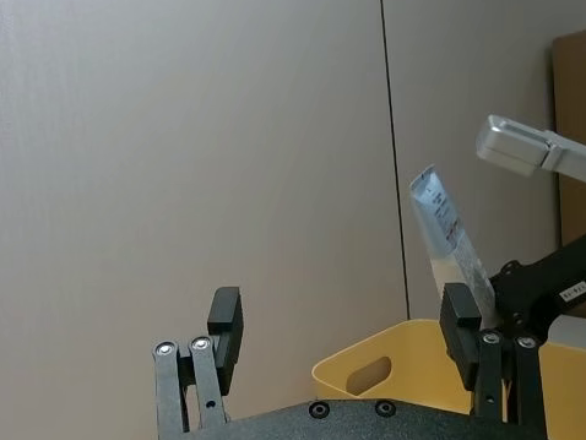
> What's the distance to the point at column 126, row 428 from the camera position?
15.7 inches
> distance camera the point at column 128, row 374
15.7 inches
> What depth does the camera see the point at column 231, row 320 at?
6.6 inches
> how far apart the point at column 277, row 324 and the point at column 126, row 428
6.4 inches
